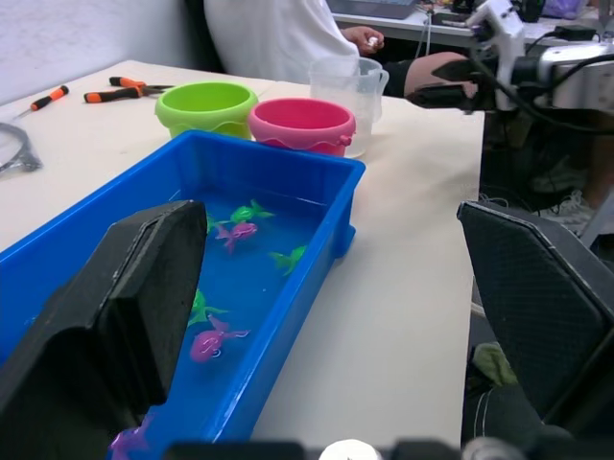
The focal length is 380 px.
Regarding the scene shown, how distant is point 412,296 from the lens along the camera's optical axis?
0.315 metres

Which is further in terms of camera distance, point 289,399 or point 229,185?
point 229,185

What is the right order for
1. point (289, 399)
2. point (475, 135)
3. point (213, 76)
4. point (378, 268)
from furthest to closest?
point (213, 76), point (475, 135), point (378, 268), point (289, 399)

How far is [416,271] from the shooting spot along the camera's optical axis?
33.8 cm

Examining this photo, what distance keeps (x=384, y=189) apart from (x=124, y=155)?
1.131 ft

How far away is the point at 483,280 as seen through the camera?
0.088 m

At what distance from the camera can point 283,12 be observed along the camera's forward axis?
0.834m

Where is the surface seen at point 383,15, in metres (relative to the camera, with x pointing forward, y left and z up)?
(1.133, -0.244, 0.650)

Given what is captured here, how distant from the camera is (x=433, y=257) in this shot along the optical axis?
35.3 cm

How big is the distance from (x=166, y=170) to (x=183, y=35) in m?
0.751

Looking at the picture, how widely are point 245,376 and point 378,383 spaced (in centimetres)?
11.3

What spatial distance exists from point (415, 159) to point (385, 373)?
313 mm

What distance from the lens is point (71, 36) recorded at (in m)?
0.715

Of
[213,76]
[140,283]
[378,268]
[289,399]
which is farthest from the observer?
[213,76]

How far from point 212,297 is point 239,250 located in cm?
6.1

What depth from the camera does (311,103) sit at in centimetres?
43.0

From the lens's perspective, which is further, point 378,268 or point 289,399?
point 378,268

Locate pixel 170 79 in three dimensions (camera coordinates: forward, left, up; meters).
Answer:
(0.751, 0.268, 0.301)

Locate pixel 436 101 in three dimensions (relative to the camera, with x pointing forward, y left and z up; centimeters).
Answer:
(44.0, -15.8, 15.1)

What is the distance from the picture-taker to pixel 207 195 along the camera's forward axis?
0.401 m

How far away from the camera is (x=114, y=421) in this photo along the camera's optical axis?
0.064 m

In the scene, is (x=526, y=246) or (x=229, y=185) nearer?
(x=526, y=246)

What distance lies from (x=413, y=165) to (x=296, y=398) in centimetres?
33.9
